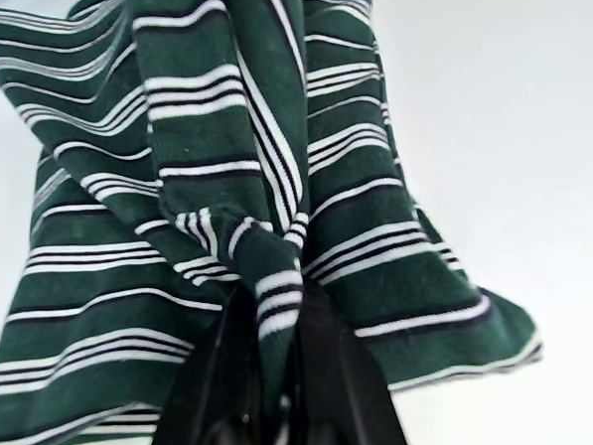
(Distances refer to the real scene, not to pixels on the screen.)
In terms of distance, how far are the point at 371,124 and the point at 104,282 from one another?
0.363 feet

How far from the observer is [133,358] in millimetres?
85

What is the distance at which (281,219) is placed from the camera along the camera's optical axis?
90mm

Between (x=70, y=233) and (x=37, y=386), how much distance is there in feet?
0.173

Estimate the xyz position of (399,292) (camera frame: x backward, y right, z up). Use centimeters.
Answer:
(-8.1, 2.8, -1.9)

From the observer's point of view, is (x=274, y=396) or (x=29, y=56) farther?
(x=29, y=56)

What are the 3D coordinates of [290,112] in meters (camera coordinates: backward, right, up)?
(-0.098, -0.002, 0.034)

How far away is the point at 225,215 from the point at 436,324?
63 mm

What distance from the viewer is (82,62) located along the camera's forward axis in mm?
159

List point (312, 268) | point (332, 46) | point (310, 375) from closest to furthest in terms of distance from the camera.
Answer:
point (310, 375)
point (312, 268)
point (332, 46)

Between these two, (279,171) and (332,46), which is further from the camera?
(332,46)

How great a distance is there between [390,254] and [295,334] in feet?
0.128

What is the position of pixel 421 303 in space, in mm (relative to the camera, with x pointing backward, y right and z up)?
(-79, 33, -21)

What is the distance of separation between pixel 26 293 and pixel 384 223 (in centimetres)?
12.7

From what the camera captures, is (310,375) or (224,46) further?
(224,46)

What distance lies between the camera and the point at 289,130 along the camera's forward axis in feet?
0.317

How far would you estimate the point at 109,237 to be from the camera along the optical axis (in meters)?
0.108

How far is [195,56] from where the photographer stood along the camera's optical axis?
0.309ft

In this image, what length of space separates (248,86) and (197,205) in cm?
4.0

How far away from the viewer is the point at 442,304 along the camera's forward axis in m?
0.078

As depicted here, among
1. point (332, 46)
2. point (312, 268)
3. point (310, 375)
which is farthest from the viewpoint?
point (332, 46)

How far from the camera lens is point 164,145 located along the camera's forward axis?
9.3 cm

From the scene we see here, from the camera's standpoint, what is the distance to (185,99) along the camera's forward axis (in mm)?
94
